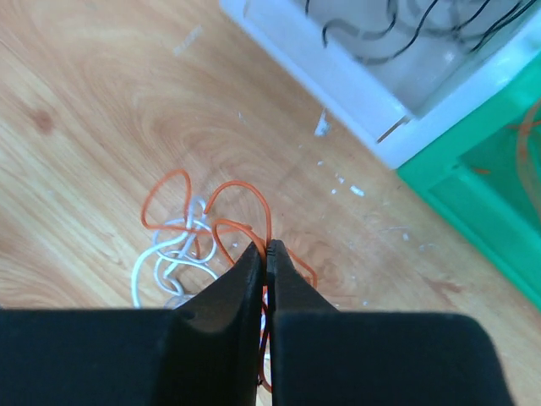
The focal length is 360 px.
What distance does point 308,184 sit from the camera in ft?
0.694

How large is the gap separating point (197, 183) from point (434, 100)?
0.137 m

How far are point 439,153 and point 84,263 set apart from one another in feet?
0.709

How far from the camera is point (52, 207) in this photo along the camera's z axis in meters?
0.235

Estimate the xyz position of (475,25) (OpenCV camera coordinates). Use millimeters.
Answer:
(107, -93, 184)

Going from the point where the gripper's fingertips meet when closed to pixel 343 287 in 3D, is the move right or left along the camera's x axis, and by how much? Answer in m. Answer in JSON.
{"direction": "right", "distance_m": 0.044}

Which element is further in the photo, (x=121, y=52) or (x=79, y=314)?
(x=121, y=52)

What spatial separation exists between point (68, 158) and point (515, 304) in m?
0.281

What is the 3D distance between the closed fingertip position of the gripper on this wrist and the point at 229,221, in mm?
73

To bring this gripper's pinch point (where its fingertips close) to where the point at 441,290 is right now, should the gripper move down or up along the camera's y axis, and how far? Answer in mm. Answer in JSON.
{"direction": "down", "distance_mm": 32}

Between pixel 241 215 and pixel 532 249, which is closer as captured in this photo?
pixel 532 249

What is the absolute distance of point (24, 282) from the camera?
242 millimetres

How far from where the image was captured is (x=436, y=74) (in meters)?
0.192

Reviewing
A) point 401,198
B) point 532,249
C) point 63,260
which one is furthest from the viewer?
point 63,260

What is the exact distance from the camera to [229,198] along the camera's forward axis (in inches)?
8.62

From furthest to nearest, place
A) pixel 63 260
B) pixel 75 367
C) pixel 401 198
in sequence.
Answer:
pixel 63 260 → pixel 401 198 → pixel 75 367

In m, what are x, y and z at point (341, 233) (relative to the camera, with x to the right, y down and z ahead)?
(0.042, 0.018, 0.211)

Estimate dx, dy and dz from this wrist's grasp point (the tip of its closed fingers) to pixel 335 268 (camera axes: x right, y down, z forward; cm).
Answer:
(3.9, 2.0, 6.4)

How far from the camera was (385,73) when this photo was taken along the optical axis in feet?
0.646

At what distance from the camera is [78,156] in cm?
23.0

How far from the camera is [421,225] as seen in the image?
0.205 m

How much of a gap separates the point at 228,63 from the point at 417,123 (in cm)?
11.7

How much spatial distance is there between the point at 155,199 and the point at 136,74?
76 millimetres

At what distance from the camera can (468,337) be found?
3.2 cm

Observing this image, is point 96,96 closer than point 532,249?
No

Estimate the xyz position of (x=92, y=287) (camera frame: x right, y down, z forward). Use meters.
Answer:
(-0.114, 0.054, 0.236)

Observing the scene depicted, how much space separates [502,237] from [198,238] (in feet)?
0.531
